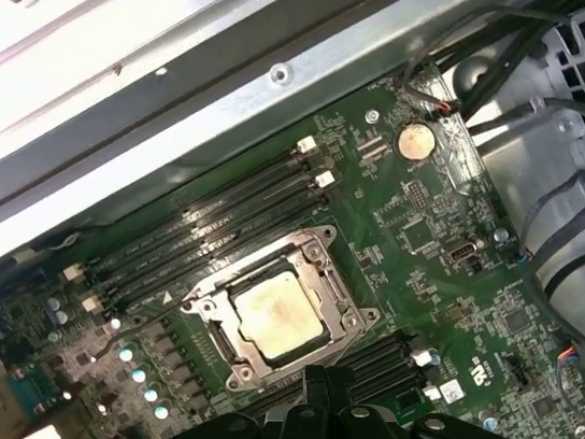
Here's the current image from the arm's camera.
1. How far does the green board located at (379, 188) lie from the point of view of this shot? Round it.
24 cm
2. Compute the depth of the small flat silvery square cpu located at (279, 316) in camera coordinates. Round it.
25 cm
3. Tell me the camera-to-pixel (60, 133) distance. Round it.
9 cm
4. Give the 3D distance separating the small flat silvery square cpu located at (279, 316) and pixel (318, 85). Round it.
17 cm
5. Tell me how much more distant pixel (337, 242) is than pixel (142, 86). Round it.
16 cm
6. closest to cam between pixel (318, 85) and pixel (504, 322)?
pixel (318, 85)
